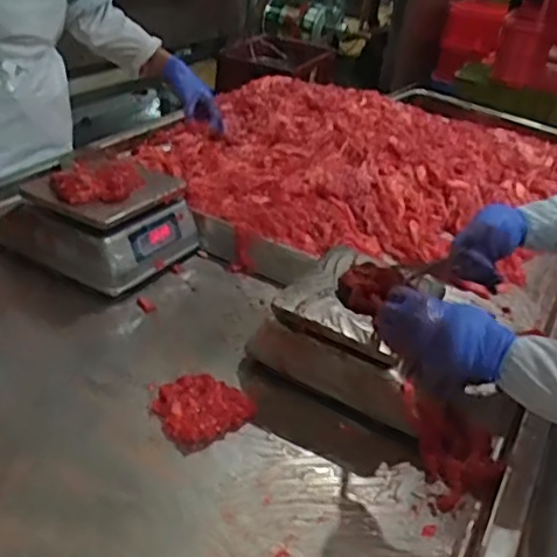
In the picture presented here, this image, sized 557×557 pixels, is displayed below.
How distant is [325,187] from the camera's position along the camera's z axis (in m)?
1.322

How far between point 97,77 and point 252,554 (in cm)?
190.2

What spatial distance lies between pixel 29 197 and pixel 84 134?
162.0cm

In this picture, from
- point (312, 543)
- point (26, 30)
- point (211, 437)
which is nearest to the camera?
point (312, 543)

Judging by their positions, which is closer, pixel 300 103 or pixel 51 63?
pixel 51 63

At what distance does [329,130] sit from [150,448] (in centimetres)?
98.8

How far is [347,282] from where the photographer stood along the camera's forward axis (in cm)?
91.6

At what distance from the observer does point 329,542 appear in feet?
2.317

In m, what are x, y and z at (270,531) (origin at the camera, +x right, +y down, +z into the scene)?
(-0.009, 0.271, 0.709)

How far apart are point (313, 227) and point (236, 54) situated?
1.344 m

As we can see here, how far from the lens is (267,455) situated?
79.7cm

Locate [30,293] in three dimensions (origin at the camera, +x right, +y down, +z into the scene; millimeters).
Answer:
(-387, 24, 1024)

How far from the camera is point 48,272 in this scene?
42.13 inches

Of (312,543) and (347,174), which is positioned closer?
(312,543)

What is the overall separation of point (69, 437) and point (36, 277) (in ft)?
1.185

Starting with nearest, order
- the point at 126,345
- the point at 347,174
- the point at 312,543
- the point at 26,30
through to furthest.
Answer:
the point at 312,543, the point at 126,345, the point at 26,30, the point at 347,174

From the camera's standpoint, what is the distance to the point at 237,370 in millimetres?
928

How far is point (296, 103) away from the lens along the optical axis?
5.643ft

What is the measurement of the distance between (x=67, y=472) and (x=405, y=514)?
38.9cm

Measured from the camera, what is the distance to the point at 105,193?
40.95 inches

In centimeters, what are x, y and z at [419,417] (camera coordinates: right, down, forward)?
(17.8, 17.5, 83.9)

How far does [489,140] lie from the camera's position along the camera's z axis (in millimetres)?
1643
